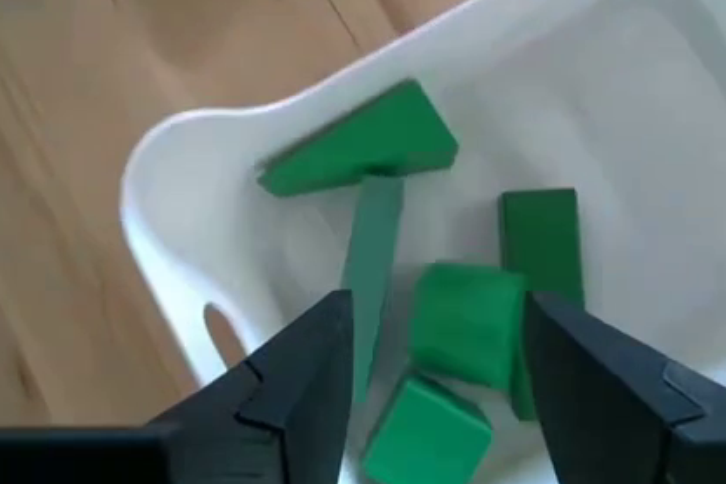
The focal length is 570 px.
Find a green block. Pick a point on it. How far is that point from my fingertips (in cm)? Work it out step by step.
Where the fingertips would meet: at (445, 312), depth ≈ 10.9 cm
Green block: at (392, 138), depth ≈ 17.8 cm
Ahead = object depth − fingertip depth = 17.8 − 10.9 = 6.9 cm
Right of the fingertips ≈ -1.0 cm
Down from the fingertips ≈ -4.3 cm
Total distance = √(ahead² + right² + down²) = √(6.9² + (-1.0)² + (-4.3)²) = 8.2 cm
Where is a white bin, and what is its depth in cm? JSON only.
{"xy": [660, 77], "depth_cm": 20.8}
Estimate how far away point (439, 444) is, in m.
0.168
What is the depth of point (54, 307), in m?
0.204
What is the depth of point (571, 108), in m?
0.207
